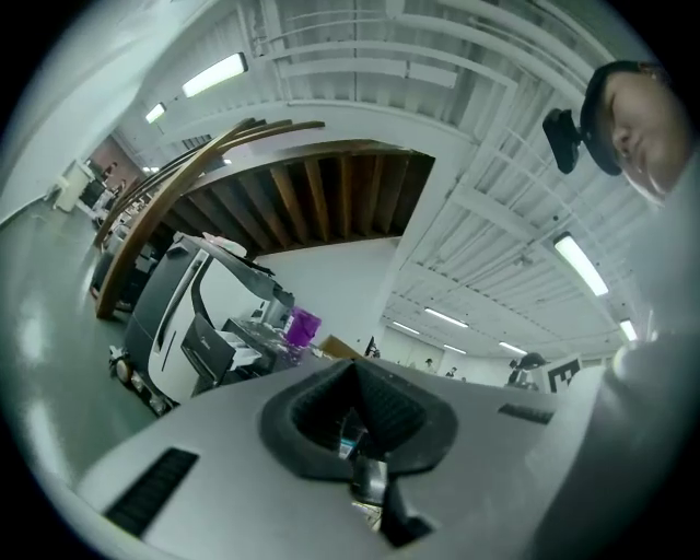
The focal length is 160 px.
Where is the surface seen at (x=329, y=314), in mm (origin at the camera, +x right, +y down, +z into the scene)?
(-253, 438, 1920)

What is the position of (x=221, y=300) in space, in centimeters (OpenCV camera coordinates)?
(-64.2, 11.3, 69.4)

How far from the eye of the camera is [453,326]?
4.122 metres

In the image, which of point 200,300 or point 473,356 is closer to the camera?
point 200,300

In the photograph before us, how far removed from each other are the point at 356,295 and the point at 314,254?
0.781 meters

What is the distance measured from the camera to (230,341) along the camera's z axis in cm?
48.4

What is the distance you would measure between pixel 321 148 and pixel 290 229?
1071mm

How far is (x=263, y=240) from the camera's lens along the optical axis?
195.2cm

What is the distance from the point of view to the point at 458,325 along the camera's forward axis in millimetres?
3897

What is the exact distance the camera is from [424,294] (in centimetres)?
373.1

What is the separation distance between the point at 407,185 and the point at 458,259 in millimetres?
1445

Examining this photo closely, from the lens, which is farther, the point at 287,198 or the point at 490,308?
the point at 490,308

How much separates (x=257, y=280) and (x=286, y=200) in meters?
0.929

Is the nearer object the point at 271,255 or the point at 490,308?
the point at 271,255

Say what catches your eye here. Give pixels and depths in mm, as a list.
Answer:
- tub [303, 325]: 735 mm

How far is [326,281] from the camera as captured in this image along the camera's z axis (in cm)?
204.8

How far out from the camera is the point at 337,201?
1.608m

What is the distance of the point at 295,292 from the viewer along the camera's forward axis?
1.988 m
